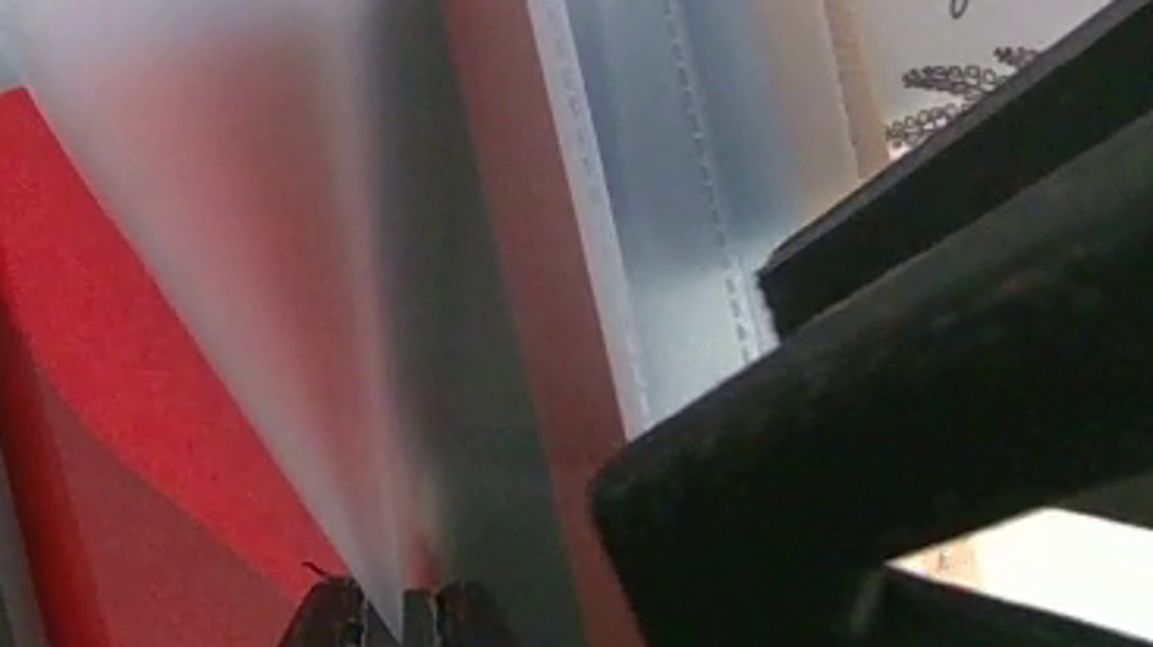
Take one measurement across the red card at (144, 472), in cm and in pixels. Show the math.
True span ≈ 2.1 cm
Edges: (18, 502), (262, 446)
Apparent span = √((262 - 18)² + (502 - 446)²) = 250 px
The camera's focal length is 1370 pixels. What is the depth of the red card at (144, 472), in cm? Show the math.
Distance from the camera = focal length · true span / apparent span = 1370 · 2.1 / 250 = 11.5 cm
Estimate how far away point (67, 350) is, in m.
0.111
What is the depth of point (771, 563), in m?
0.068
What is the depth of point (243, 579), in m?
0.109
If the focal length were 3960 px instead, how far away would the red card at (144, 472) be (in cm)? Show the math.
Distance from the camera = focal length · true span / apparent span = 3960 · 2.1 / 250 = 33.3 cm
